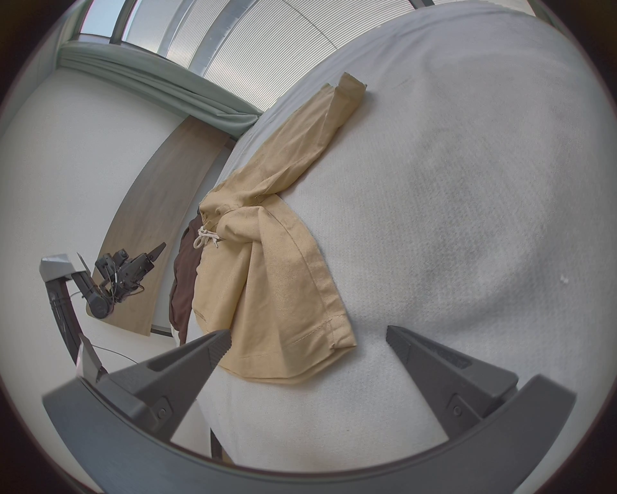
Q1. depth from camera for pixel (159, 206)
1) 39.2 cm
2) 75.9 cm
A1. 2

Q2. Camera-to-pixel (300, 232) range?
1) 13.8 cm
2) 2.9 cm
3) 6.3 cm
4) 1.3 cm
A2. 1

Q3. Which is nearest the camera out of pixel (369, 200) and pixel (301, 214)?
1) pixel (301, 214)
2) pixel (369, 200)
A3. 2

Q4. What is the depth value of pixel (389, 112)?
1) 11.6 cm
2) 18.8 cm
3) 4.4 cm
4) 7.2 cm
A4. 1

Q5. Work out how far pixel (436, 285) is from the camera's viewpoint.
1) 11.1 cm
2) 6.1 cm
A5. 2

